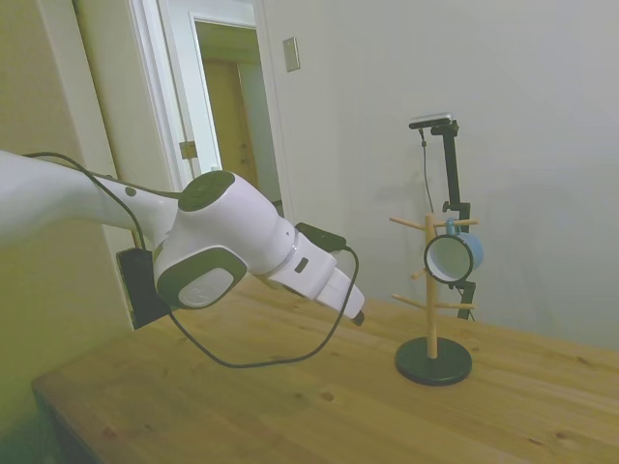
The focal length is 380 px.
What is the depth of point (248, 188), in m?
0.44
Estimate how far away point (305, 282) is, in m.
0.48
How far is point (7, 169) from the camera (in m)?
0.35
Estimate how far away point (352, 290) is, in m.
0.51
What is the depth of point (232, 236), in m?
0.44
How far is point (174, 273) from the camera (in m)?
0.44
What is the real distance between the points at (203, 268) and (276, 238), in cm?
9.6
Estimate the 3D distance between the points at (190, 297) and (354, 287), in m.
0.21
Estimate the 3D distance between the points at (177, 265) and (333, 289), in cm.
19.5
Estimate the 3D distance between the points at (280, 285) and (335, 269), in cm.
7.6
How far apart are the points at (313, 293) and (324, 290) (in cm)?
1.8
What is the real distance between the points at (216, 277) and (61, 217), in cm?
18.9
